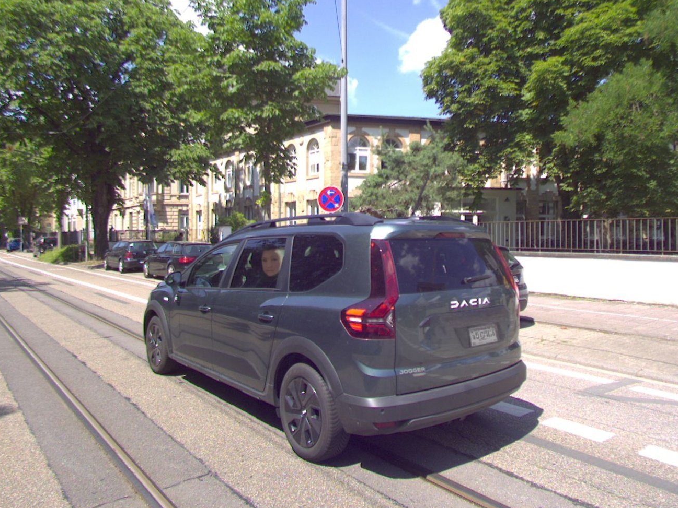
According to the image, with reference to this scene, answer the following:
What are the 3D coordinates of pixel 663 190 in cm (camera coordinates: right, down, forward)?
(1090, -206, 1717)

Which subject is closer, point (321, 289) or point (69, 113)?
point (321, 289)

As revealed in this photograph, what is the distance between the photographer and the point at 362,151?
96.7 feet

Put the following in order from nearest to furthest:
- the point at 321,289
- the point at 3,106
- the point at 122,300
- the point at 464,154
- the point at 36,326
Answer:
the point at 321,289, the point at 36,326, the point at 122,300, the point at 464,154, the point at 3,106

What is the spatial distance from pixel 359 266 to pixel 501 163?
1880 centimetres

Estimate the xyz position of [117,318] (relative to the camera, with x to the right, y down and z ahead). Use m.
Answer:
(-4.12, 1.17, 9.90)

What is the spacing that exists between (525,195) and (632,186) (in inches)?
530

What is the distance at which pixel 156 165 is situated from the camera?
1058 inches

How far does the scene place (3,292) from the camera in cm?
1529

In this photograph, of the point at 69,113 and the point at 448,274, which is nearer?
the point at 448,274

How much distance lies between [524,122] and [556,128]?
158cm

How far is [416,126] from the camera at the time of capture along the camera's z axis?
96.8 ft

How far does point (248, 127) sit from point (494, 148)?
1175cm

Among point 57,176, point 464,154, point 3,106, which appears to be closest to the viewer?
point 464,154

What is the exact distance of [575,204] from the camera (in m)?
19.7

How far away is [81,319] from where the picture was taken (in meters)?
9.75

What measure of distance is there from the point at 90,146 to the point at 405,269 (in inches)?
1112

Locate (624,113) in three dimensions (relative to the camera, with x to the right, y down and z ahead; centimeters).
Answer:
(881, -420, 1567)

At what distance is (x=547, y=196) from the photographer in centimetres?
3107

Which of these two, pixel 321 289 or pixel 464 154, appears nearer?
pixel 321 289

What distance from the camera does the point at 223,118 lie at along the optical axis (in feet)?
41.2

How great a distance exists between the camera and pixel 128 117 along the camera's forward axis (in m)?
24.3

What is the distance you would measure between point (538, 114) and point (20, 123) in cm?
2679
